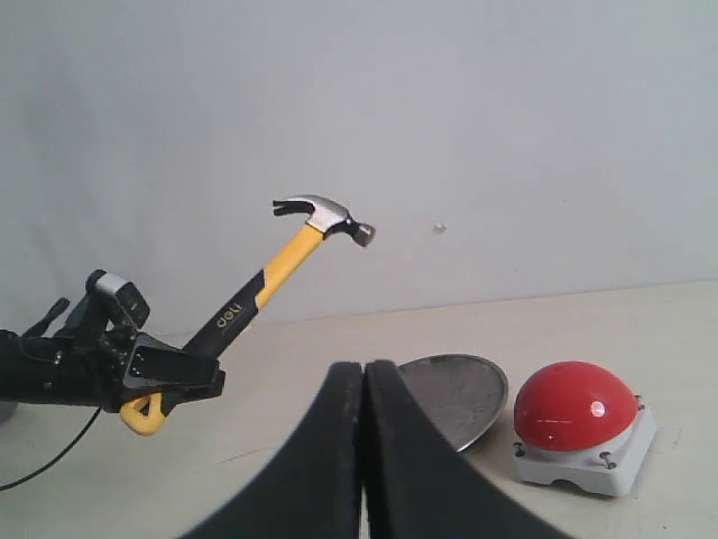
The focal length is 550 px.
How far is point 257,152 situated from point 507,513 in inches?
36.82

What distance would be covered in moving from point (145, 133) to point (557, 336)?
841 mm

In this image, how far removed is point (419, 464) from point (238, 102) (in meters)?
0.92

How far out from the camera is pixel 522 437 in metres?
0.44

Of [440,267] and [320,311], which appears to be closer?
[440,267]

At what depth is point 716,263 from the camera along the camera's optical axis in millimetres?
628

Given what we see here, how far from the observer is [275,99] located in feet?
2.92

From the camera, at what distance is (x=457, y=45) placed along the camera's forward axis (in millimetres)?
691

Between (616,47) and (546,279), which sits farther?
(546,279)

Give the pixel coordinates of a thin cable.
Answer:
(54, 459)

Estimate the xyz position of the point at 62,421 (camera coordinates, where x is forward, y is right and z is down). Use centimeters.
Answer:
(109.6, -57.8, 34.1)

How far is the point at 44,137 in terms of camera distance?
1.24 m

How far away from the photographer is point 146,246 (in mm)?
1241

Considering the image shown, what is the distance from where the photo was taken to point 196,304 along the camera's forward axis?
4.076 ft

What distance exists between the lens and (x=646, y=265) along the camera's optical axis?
2.210 feet

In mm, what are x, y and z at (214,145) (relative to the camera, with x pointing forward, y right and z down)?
(1004, -257, -185)

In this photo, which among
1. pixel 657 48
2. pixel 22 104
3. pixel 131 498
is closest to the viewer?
pixel 657 48

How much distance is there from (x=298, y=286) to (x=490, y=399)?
1.844ft
